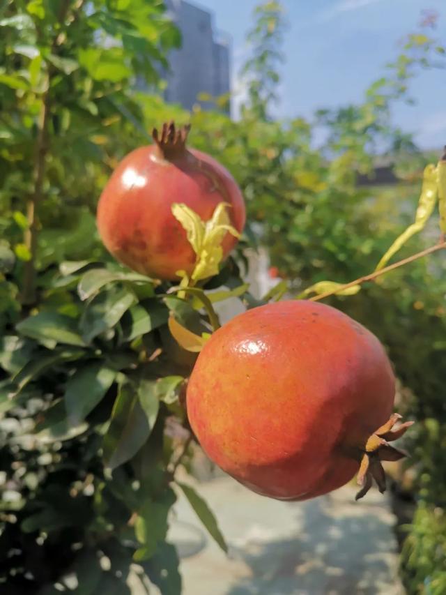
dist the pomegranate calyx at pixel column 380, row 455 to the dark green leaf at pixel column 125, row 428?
approx. 5.9 in

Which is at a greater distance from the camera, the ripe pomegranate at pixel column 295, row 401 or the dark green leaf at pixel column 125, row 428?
the dark green leaf

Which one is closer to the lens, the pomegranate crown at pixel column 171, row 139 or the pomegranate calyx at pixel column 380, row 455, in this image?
the pomegranate calyx

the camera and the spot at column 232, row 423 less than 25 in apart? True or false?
true

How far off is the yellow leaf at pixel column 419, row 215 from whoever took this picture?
approx. 15.4 in

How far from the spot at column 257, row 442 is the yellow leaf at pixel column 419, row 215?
approx. 5.4 in

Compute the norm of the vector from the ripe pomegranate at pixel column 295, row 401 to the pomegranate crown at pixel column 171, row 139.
approx. 6.8 in

